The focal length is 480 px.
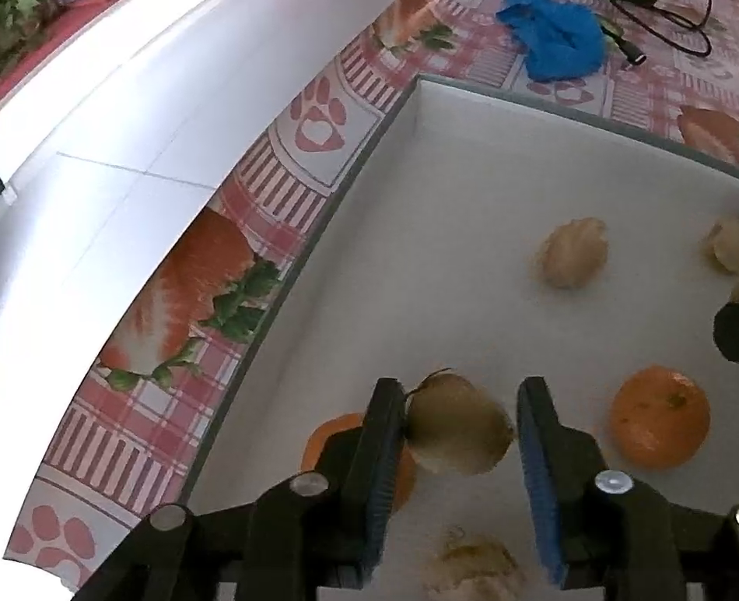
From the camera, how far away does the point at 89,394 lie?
0.502ft

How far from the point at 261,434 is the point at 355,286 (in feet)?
0.241

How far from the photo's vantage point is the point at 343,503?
0.247ft

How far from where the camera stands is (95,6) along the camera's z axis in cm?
108.8

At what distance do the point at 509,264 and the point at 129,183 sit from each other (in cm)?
110.5

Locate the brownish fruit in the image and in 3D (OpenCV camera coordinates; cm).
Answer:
(459, 431), at (2.0, 3.0, 10.4)

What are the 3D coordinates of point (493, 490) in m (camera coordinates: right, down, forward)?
(0.041, 0.067, 0.155)

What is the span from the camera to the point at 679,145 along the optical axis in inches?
8.02

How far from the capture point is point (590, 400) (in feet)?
0.551

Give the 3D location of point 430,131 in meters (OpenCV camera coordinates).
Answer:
(0.032, -0.094, 0.254)

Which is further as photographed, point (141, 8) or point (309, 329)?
point (141, 8)

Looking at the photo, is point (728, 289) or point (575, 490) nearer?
point (575, 490)

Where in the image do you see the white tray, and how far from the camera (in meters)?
(408,178), 0.237 meters

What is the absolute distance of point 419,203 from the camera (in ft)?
0.745

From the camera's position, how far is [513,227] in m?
0.215

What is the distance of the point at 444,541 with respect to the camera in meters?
0.147

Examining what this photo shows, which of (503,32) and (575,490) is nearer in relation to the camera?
(575,490)

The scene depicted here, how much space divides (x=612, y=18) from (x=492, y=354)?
36.6 centimetres

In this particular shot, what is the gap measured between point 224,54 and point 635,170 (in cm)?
144.8
